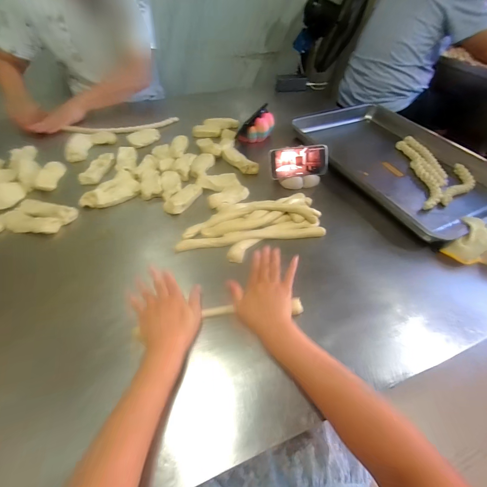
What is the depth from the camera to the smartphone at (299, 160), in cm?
65.5
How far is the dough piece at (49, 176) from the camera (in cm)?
65.5
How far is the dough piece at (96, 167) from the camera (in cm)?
68.2
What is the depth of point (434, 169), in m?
0.693
